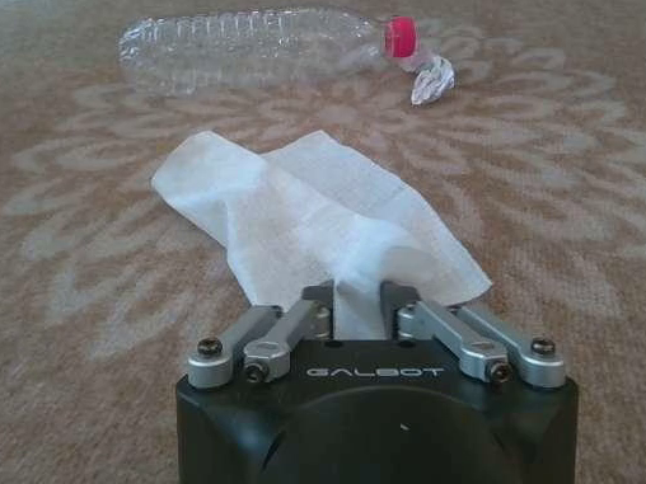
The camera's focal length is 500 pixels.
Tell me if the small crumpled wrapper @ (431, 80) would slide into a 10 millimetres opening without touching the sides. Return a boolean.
False
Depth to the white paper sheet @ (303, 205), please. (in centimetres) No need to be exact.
That's 27 centimetres.
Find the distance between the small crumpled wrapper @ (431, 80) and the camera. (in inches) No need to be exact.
I'd estimate 15 inches.
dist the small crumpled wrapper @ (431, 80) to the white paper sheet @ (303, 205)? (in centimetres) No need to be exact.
Estimated: 17 centimetres.
